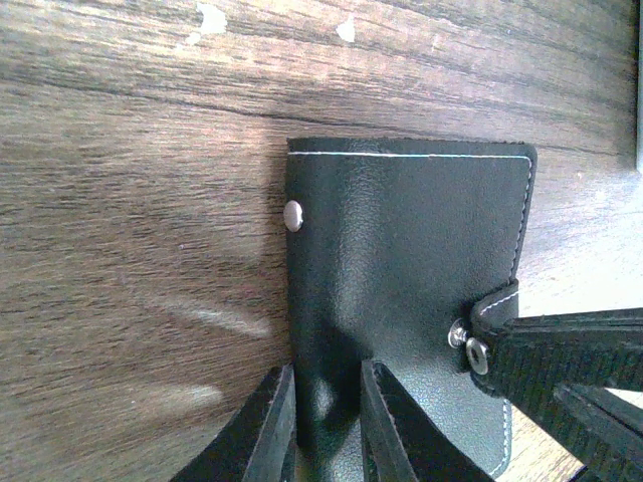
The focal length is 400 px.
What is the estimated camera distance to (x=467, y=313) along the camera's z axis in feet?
0.371

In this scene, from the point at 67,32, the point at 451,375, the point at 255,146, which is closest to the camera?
the point at 67,32

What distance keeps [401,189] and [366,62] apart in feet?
0.115

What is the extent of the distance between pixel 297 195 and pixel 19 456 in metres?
0.068

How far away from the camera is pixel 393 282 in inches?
3.69

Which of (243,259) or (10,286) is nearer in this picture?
(10,286)

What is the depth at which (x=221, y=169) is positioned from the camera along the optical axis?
0.081 metres

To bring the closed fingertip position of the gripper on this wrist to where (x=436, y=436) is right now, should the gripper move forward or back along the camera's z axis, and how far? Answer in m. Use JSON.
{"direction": "back", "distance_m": 0.036}

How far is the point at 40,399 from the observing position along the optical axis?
0.068m

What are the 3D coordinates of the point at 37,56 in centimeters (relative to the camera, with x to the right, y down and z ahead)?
(-4.6, -3.0, 6.2)

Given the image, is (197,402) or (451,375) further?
(451,375)

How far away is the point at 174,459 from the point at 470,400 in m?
0.087

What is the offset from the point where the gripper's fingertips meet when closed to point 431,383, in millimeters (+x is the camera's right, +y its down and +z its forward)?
(29, 4, 14)

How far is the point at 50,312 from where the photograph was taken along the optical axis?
6.7 cm

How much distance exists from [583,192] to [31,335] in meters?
0.204

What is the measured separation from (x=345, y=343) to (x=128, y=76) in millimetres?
69

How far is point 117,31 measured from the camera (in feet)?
0.220

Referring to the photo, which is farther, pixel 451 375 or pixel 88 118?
pixel 451 375

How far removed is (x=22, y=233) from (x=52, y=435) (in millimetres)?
37

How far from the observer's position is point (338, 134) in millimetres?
96

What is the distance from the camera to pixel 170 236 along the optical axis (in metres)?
0.077

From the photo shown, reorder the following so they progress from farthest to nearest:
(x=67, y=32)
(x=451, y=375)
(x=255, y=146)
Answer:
(x=451, y=375)
(x=255, y=146)
(x=67, y=32)

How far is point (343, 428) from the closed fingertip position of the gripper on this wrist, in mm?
10

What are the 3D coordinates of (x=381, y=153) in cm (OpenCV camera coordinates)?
(1.2, -1.9, 8.3)

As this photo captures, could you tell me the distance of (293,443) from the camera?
0.091 meters

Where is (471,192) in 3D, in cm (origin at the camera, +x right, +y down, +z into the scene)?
(3.8, -1.4, 10.2)

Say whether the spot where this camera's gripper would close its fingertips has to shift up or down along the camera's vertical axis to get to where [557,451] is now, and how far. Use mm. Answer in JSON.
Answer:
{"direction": "down", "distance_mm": 73}
